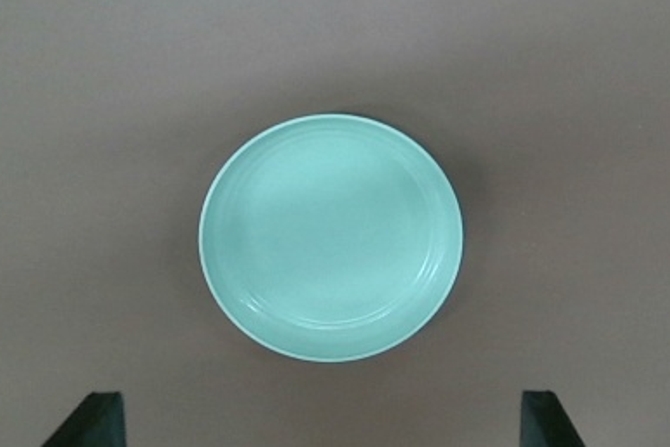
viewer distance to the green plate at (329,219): 52.1 cm
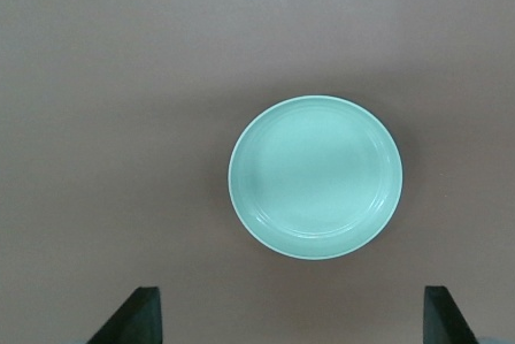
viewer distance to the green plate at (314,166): 52.4 cm
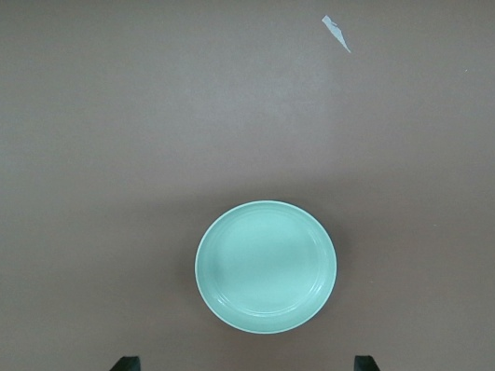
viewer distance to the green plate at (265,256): 52.3 cm
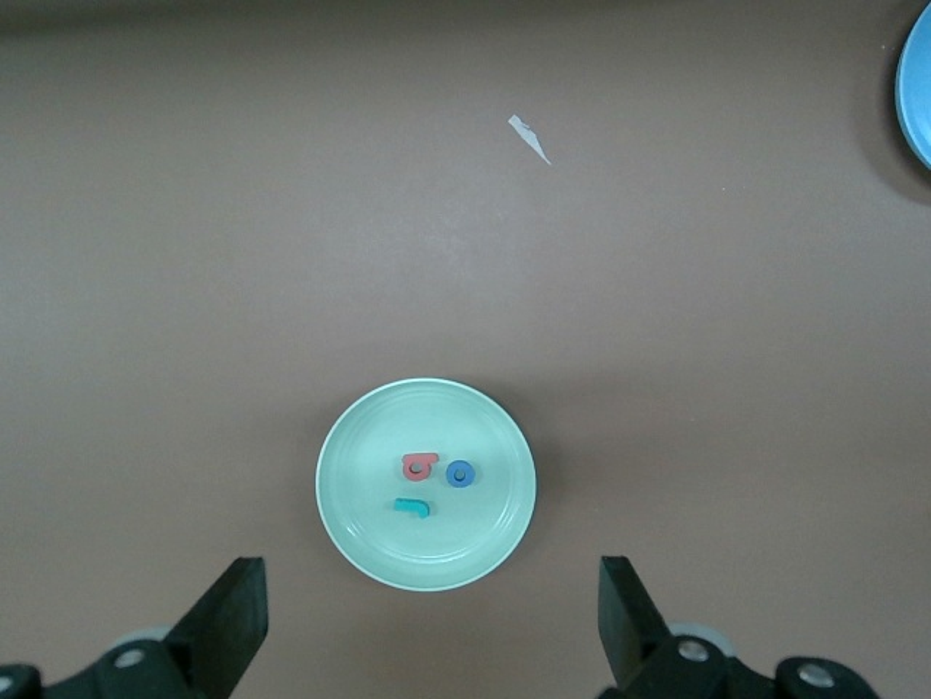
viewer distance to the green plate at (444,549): 53.0 cm
